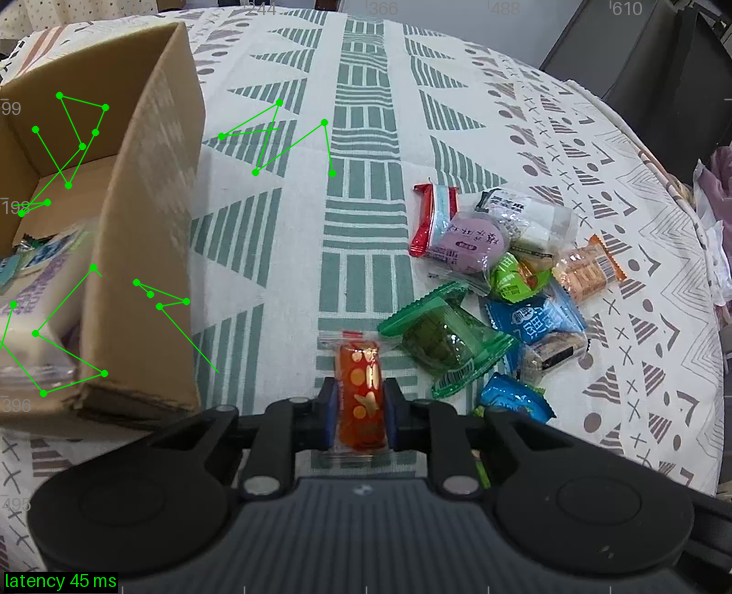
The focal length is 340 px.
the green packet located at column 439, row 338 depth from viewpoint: 16.0 cm
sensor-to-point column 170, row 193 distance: 12.3 cm
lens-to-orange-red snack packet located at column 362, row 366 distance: 14.2 cm
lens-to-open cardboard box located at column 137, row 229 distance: 8.9 cm
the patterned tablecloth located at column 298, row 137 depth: 23.8 cm
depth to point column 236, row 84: 25.6 cm
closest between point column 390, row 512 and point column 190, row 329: Point column 390, row 512
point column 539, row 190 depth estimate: 27.8 cm
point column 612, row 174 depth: 33.2 cm
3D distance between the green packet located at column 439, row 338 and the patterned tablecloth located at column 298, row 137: 18.6 cm
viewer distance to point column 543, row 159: 30.3 cm
